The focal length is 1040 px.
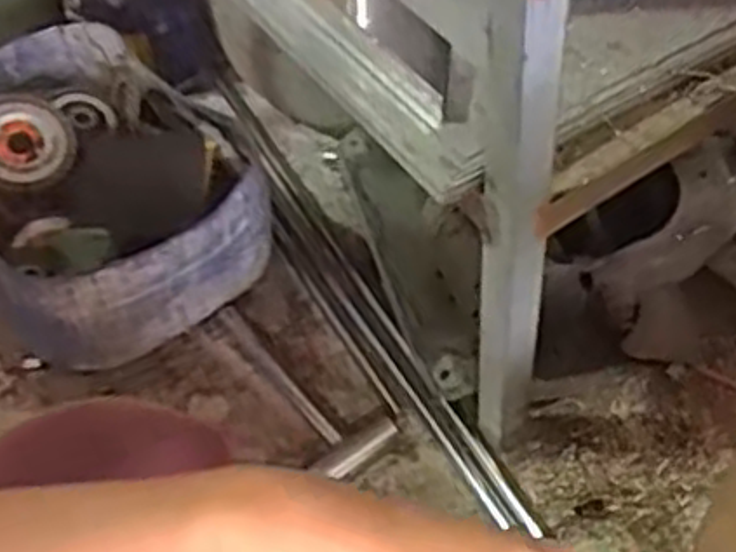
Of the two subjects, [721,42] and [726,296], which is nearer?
[721,42]

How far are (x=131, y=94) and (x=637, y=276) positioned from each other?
24.46 inches

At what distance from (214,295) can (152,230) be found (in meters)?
0.102

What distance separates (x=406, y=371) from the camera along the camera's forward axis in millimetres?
1147

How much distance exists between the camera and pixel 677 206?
1.085 metres

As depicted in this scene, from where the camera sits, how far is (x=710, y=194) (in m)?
1.098

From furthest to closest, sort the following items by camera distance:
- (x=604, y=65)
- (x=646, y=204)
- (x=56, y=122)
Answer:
(x=56, y=122) > (x=646, y=204) > (x=604, y=65)

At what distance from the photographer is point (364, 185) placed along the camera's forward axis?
4.185ft

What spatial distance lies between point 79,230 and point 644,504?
2.066ft

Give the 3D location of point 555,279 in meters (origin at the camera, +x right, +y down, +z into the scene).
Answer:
(0.189, 0.003, 1.030)

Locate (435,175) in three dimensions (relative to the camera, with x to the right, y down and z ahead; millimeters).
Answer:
(53, -78, 803)

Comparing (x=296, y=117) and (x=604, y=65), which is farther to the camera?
(x=296, y=117)

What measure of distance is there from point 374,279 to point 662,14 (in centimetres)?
49.3

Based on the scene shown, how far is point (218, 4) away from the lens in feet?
4.397

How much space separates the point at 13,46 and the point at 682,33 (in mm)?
751

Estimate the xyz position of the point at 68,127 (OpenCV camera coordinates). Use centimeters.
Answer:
(-32.0, -16.2, 121.8)

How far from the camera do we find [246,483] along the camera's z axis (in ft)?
1.070

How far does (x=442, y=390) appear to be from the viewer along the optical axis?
3.532ft

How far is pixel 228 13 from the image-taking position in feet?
4.443

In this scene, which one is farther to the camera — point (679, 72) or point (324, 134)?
point (324, 134)

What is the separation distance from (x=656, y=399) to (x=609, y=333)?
3.63 inches

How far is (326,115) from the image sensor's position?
1.364 metres

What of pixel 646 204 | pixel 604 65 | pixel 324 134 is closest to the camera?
pixel 604 65
